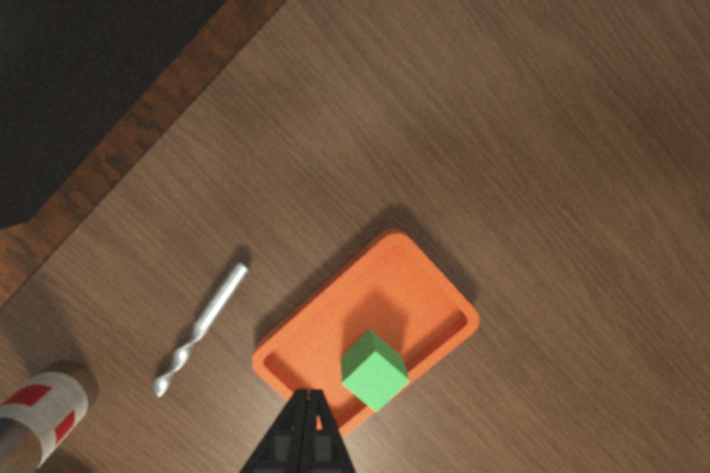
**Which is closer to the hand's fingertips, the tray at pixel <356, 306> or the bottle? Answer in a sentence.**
Checking the tray against the bottle, the one nearer my gripper is the tray.

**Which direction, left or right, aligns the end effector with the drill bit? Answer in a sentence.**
The drill bit is positioned to the gripper's left.

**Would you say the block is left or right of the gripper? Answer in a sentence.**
To grasp the block, the jaws have to slide right.

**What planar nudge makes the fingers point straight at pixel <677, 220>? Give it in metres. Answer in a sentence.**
Aiming the tool tip at pixel <677, 220> without moving forward requires 0.244 metres to the right and 0.040 metres up.

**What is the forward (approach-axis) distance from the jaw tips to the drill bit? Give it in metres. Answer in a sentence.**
Along the tool axis, the drill bit sits beyond the tool tip by 0.128 metres.

